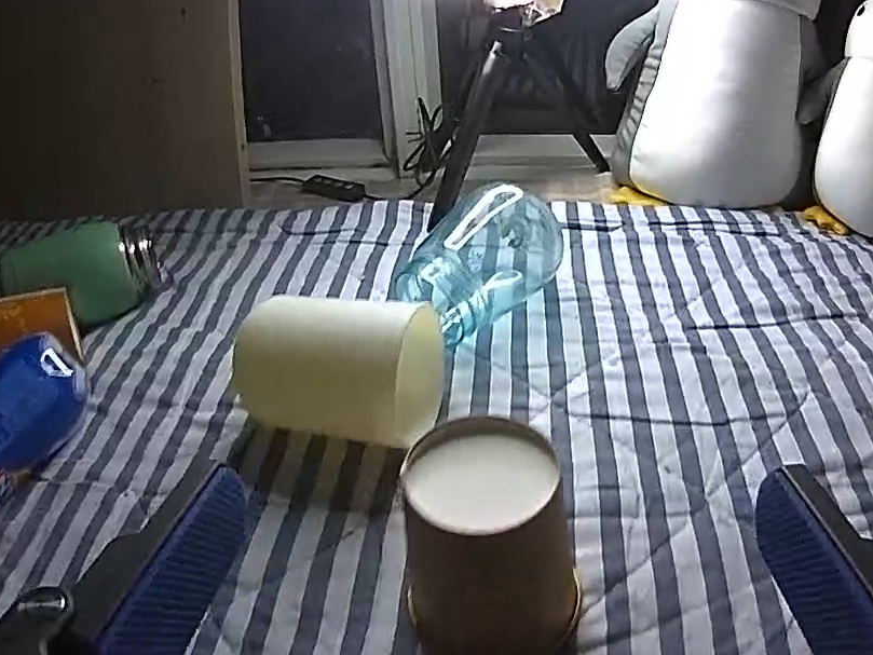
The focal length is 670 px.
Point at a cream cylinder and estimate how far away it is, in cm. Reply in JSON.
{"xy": [338, 370], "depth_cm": 31.1}
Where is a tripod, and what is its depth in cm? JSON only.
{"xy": [478, 105], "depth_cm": 55.4}
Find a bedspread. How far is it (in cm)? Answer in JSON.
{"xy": [872, 397], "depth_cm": 34.4}
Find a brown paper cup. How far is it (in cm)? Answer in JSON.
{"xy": [491, 548], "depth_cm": 20.3}
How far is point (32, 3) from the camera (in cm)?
53.5
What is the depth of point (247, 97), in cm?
70.2
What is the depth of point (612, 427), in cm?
35.0
